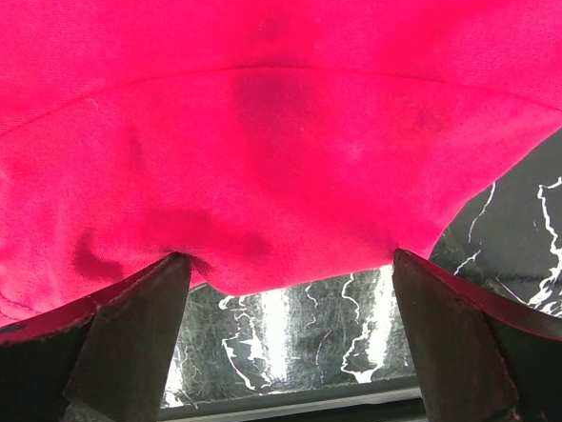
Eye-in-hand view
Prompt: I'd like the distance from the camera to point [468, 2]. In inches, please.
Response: Roughly 4.2 in

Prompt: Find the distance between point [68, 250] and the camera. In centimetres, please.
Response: Roughly 13.4 cm

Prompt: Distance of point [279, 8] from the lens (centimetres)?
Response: Roughly 10.7 cm

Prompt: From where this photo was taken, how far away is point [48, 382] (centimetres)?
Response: Roughly 6.6 cm

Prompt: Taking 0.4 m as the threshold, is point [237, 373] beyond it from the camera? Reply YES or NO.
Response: NO

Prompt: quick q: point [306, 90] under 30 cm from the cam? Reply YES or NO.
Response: YES

